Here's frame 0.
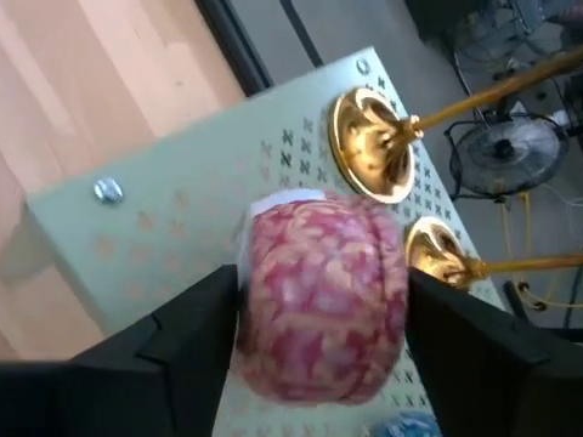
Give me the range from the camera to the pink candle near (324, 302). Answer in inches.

3.2 inches

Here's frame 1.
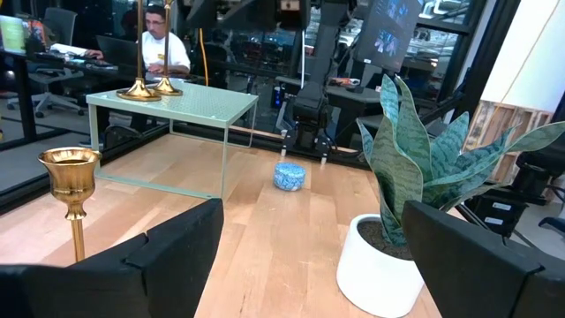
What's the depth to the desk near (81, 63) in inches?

77.0 inches

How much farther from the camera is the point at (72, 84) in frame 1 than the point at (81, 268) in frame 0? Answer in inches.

110.9 inches

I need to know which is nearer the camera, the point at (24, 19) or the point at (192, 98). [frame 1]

The point at (192, 98)

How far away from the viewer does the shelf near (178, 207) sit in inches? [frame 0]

5.6 inches

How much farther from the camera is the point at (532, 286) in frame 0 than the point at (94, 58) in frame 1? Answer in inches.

20.8 inches

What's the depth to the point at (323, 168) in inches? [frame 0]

7.7 inches

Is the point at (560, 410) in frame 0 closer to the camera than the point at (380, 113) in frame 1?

Yes

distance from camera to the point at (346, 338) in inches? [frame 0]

3.2 inches

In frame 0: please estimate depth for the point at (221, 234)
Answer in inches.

6.0 inches

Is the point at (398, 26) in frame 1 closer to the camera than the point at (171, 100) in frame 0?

No

